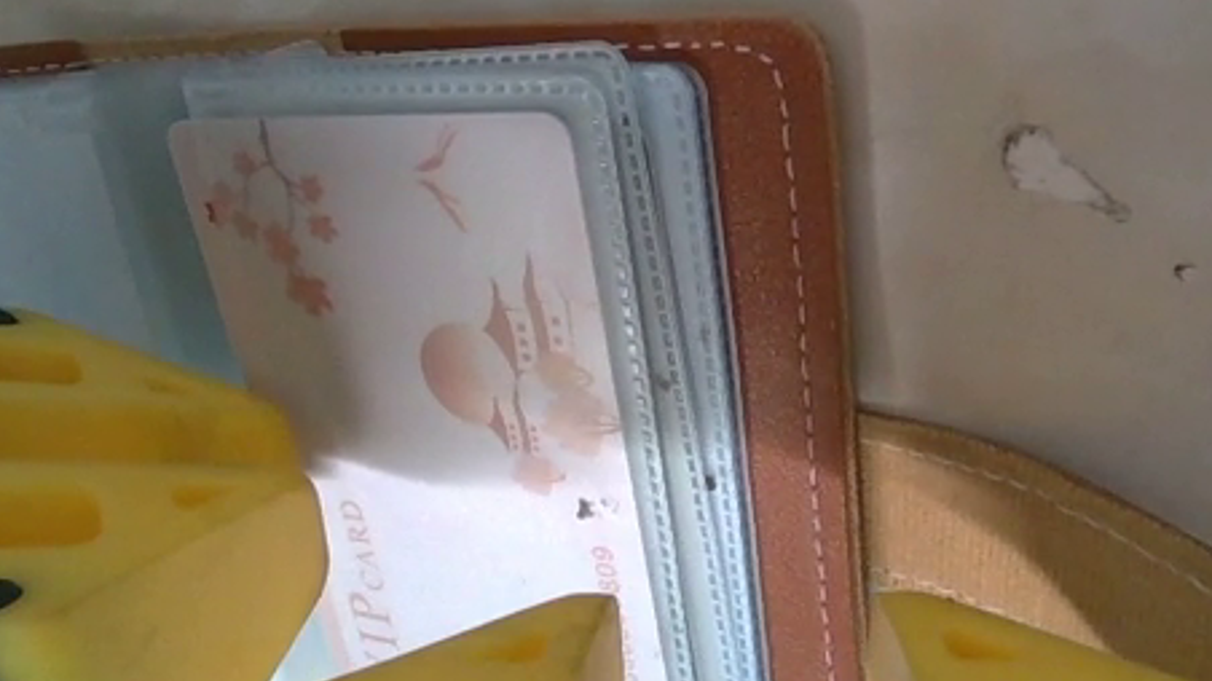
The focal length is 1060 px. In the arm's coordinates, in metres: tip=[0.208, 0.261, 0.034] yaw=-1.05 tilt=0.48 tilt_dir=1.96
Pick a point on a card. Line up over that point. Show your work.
Card: at (403, 272)
Going straight down, the gripper lands at: (831, 523)
Gap right in the picture: about -0.047 m
Gap up in the picture: about 0.022 m
Picture right, in the arm's axes = (cos(yaw), sin(yaw)) = (cos(-1.05), sin(-1.05)) = (0.498, -0.867)
Picture up, in the arm's axes = (-sin(yaw), cos(yaw)) = (0.867, 0.498)
Move = gap right * picture right + gap up * picture up = -0.047 * (0.498, -0.867) + 0.022 * (0.867, 0.498) = (-0.004, 0.052) m
New position = tip + move = (0.208, 0.261) + (-0.004, 0.052) = (0.204, 0.313) m
Distance to move = sqrt((-0.004)^2 + 0.052^2) = 0.052 m
Already lined up (within 0.02 m)? 0.052 >= 0.02, so no
